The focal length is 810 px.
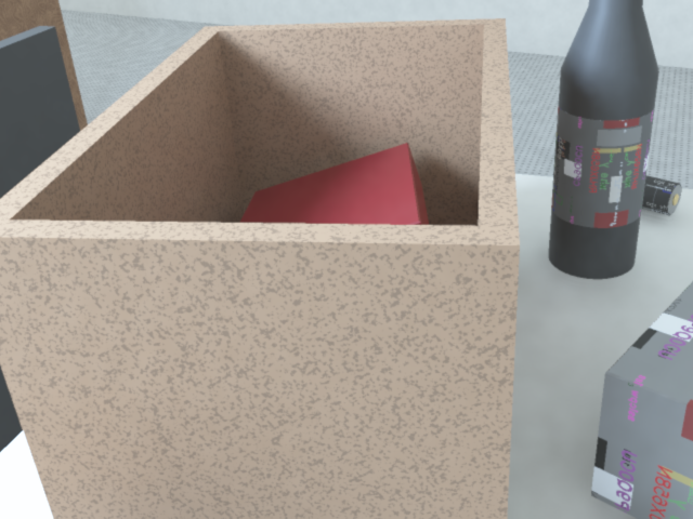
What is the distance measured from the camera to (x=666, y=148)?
2.570 m

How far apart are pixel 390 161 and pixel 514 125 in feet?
7.907

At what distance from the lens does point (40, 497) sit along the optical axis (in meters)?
0.414

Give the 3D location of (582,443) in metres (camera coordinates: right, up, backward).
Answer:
(0.122, -0.096, -0.422)

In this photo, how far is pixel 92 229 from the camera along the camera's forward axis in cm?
29.3

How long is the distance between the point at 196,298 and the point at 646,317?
33.2 centimetres

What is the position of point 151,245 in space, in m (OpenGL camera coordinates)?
(-0.068, 0.005, -0.285)

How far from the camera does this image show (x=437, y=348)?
0.945 ft

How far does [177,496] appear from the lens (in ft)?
1.139

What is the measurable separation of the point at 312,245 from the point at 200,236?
0.132 ft

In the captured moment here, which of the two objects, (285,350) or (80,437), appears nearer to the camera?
(285,350)

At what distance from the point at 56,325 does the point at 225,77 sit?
0.287m

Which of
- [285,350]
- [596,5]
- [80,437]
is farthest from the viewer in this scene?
[596,5]

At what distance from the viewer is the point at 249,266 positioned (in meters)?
0.283

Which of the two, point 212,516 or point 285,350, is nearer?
point 285,350

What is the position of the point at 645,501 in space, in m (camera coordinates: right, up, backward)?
(0.136, -0.110, -0.368)

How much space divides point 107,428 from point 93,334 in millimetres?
47

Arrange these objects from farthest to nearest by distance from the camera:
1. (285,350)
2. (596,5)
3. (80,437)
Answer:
(596,5) → (80,437) → (285,350)

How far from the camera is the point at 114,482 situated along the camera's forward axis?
349 millimetres

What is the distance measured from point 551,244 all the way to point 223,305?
0.342 meters

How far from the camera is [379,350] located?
0.292 m

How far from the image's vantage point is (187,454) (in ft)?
1.094
